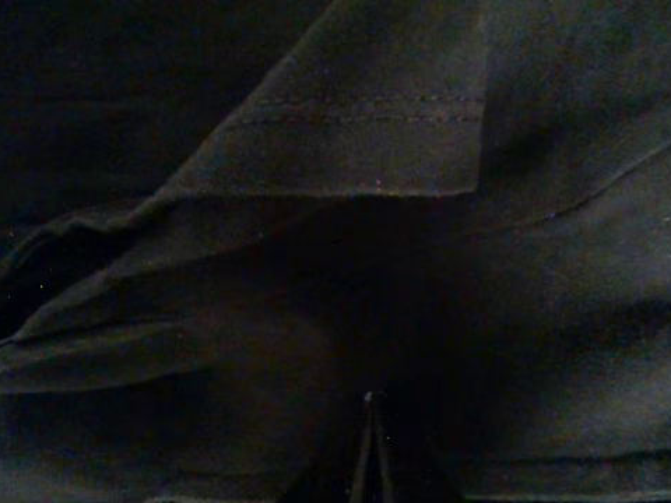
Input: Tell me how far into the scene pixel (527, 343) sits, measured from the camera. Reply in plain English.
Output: The camera is separated from pixel (527, 343) by 95 mm.
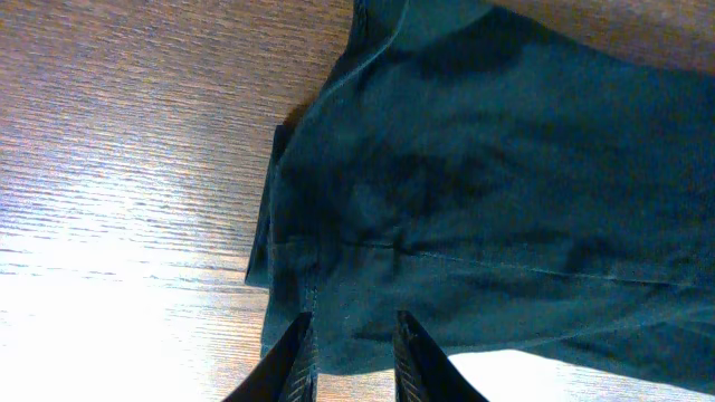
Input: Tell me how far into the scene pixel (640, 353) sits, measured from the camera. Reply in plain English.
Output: The camera is separated from pixel (640, 353) by 178 mm.
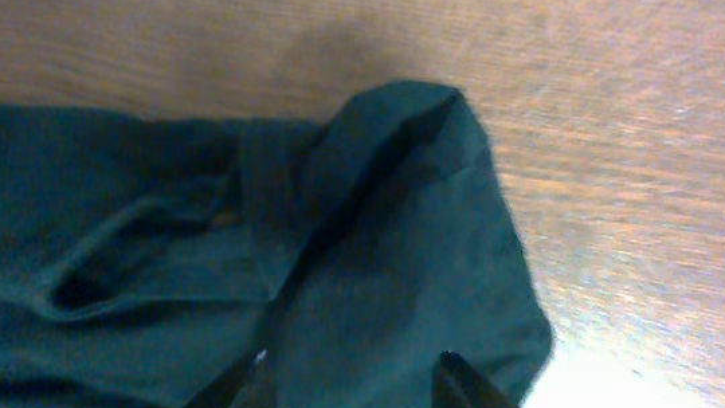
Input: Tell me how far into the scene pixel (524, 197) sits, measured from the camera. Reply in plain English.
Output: The camera is separated from pixel (524, 197) by 174 mm.
